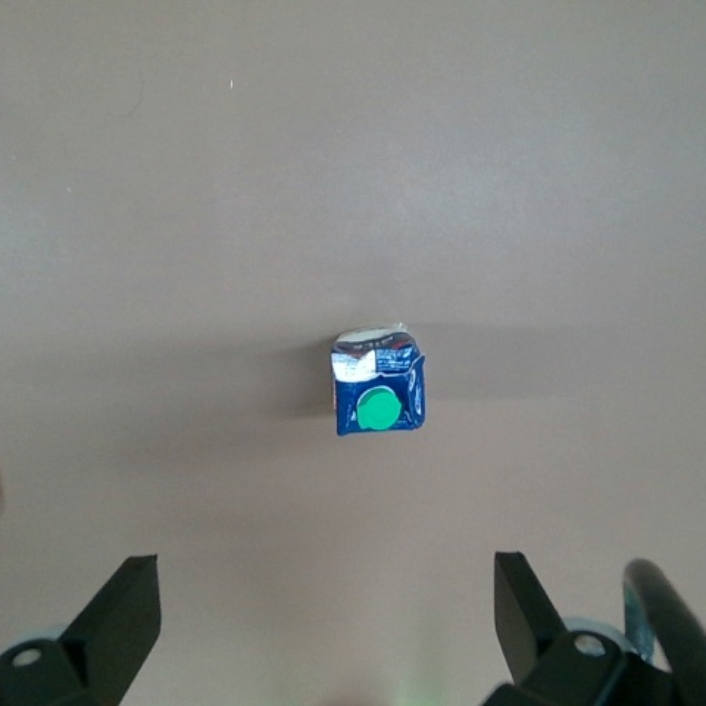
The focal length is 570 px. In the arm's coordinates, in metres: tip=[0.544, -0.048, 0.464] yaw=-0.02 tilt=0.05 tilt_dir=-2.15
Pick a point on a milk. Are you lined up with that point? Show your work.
Milk: at (378, 394)
Going straight down, the gripper lands at: (355, 378)
Error right in the picture ≈ 0.017 m
Error up in the picture ≈ -0.013 m
Picture right, in the arm's axes = (cos(yaw), sin(yaw)) = (cos(-0.02), sin(-0.02)) = (1.000, -0.020)
Picture up, in the arm's axes = (-sin(yaw), cos(yaw)) = (0.020, 1.000)
Move = error right * picture right + error up * picture up = 0.017 * (1.000, -0.020) + (-0.013) * (0.020, 1.000) = (0.017, -0.013) m
Target = tip + move = (0.544, -0.048) + (0.017, -0.013) = (0.561, -0.061) m
Length of the move = sqrt(0.017^2 + (-0.013)^2) = 0.021 m
Lined up (within 0.02 m)? 0.021 >= 0.02, so no
